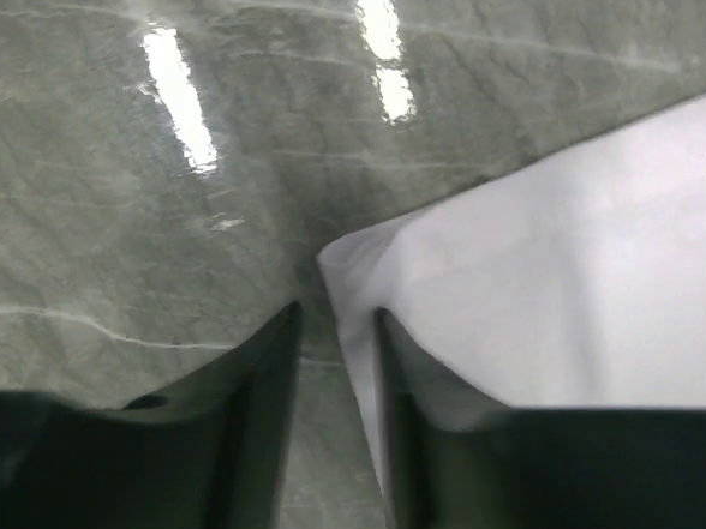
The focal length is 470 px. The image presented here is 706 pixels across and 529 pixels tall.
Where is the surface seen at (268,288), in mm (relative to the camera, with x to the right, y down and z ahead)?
(-27, 8, 149)

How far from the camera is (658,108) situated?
13.7 centimetres

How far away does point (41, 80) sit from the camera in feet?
0.407

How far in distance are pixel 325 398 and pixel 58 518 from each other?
0.130m

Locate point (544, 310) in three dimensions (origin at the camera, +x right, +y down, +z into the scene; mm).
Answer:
(65, 15, 158)

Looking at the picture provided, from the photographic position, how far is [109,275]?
144mm

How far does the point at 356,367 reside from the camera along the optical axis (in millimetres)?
160

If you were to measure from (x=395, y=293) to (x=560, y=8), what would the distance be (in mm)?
93

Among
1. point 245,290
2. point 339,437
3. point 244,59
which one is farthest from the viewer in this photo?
point 339,437

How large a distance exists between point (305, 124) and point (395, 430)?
0.088m

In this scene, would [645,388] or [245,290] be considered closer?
[245,290]

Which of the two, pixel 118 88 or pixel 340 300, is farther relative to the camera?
pixel 340 300

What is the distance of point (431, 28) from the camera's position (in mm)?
125

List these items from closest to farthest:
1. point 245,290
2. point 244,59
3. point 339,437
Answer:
point 244,59, point 245,290, point 339,437

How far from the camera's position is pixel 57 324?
0.149 meters

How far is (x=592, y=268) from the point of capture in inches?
6.05

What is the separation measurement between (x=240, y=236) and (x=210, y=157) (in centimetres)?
2.5

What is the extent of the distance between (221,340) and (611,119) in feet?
0.454

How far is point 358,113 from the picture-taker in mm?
132

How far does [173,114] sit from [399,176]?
0.216 ft

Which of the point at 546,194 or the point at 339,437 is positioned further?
the point at 339,437

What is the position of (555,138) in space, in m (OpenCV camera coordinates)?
(0.060, -0.037, 0.138)

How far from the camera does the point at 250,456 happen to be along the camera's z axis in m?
0.087
